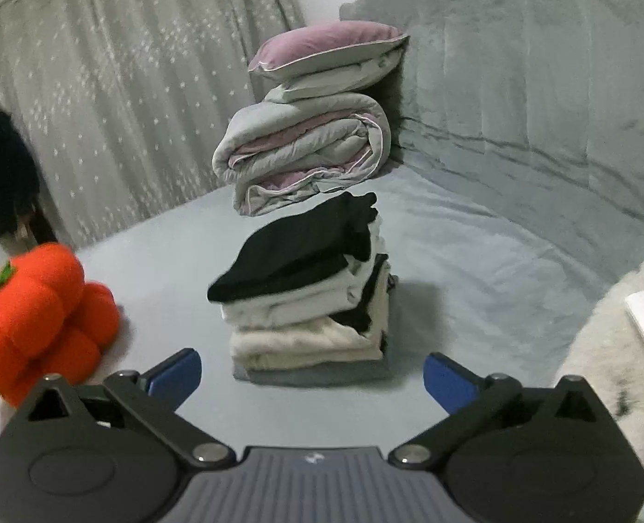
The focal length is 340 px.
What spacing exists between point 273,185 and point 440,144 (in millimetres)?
436

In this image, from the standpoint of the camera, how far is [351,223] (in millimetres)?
299

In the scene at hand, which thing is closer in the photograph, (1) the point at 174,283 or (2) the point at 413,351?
(2) the point at 413,351

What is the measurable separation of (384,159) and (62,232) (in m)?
2.354

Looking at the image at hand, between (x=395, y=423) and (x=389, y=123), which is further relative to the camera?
(x=389, y=123)

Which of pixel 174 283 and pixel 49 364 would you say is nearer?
pixel 49 364

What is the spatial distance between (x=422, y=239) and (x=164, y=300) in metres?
0.501

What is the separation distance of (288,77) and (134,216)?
5.809 ft

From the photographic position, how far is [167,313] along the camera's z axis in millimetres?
591

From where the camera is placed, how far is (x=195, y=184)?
2.117 m

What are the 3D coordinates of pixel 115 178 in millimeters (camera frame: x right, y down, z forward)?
(-1383, -569, 1975)

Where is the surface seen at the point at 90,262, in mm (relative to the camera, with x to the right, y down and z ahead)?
(-870, -1, 1089)

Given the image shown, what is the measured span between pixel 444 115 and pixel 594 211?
1.421ft

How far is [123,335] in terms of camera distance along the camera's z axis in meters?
0.565

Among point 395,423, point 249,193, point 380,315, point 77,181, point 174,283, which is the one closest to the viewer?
point 395,423

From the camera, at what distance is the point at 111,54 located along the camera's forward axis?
1622mm

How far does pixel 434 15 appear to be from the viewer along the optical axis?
0.600 metres

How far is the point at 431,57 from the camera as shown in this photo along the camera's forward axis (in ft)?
2.187

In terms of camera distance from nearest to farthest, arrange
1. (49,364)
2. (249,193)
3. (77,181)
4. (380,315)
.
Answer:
(380,315) → (49,364) → (249,193) → (77,181)

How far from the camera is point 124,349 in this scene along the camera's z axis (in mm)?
523

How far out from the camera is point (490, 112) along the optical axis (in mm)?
532

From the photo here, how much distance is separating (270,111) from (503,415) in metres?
0.891

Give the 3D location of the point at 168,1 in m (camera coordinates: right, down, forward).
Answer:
(-0.959, -1.674, 1.563)
